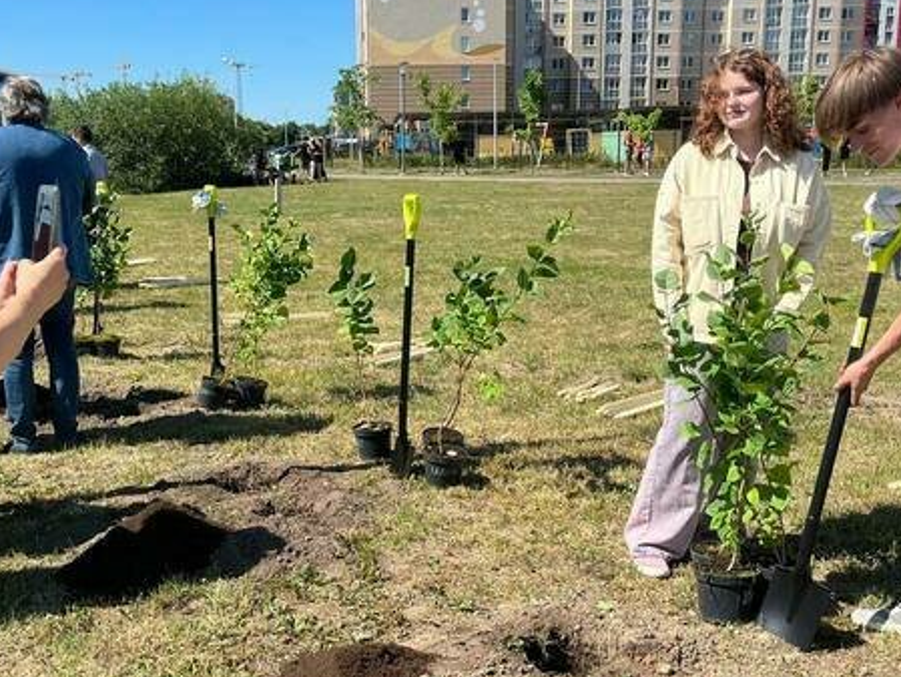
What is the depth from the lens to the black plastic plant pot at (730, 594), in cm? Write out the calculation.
Edge pixels: (696, 596), (762, 596)
Physical size across the view ≈ 23.8 cm
Size in the image = 762 - 696 = 66 px
Focal length ≈ 1060 px
Depth = focal length × physical size / size in the image = 1060 × 23.8 / 66 = 382.2 cm
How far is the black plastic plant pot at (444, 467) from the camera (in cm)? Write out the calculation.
Edge pixels: (422, 469), (465, 469)
Physical size across the view ≈ 22.1 cm
Size in the image = 465 - 422 = 43 px
Depth = focal length × physical size / size in the image = 1060 × 22.1 / 43 = 544.8 cm
